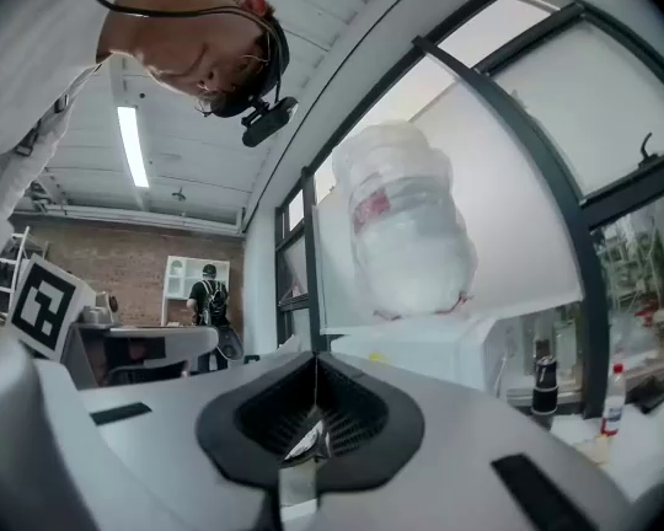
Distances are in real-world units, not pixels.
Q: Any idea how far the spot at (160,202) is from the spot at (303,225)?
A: 2.64 metres
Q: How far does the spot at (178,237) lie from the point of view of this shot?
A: 2.62 metres
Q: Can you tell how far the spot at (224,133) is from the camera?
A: 1.61 metres
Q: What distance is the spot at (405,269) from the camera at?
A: 0.32 metres
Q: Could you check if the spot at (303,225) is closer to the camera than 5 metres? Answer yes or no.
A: yes
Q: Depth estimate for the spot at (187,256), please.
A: 2.65 metres
